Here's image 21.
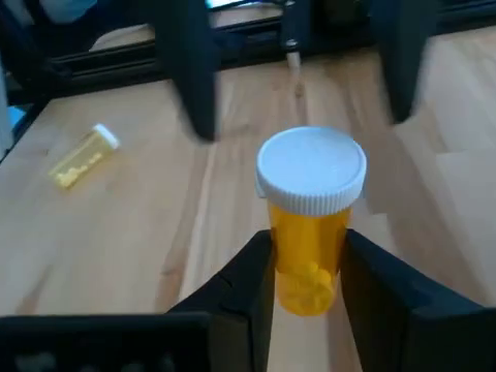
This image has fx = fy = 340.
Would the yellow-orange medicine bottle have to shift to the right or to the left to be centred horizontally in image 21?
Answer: right
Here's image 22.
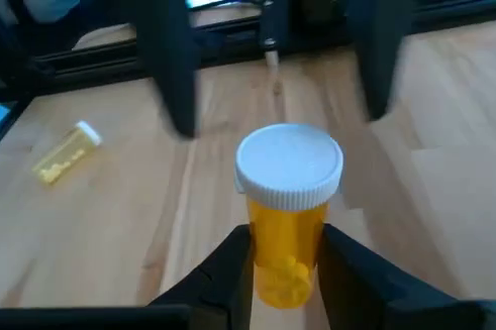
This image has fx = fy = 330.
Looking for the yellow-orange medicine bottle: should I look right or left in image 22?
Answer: left
